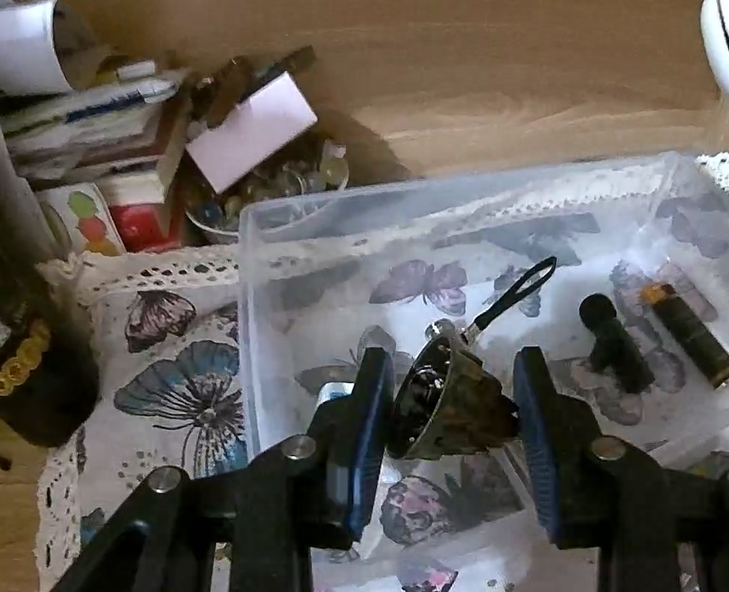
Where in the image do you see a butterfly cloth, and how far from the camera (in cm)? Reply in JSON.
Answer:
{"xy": [171, 382], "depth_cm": 21.6}

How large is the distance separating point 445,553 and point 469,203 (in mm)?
172

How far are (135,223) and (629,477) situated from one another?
0.24m

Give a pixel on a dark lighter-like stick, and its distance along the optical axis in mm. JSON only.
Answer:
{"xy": [692, 335], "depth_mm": 209}

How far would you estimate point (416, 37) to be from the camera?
0.29m

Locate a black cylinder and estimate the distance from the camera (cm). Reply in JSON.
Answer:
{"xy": [616, 343], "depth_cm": 20.7}

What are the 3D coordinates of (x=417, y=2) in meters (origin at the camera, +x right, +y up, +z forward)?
(0.028, 0.200, 0.267)

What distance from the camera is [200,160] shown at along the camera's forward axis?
239 mm

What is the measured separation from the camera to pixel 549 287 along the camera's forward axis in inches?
10.17

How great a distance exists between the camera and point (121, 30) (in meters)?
0.24

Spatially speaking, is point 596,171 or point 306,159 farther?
point 306,159

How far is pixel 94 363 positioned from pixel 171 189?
0.365 ft

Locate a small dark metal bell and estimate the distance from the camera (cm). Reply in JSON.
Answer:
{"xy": [446, 409], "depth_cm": 10.4}

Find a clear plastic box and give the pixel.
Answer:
(275, 227)

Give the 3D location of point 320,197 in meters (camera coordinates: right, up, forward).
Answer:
(-0.021, 0.045, 0.208)

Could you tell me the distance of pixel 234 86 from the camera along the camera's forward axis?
22.4cm

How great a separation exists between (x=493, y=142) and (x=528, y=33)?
9.9 cm

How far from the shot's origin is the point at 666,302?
0.23 metres

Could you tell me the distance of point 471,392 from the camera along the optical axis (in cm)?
10.7

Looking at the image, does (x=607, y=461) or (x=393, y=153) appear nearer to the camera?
(x=607, y=461)

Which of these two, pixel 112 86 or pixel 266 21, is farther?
pixel 266 21

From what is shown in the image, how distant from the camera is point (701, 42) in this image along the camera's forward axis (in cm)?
30.8
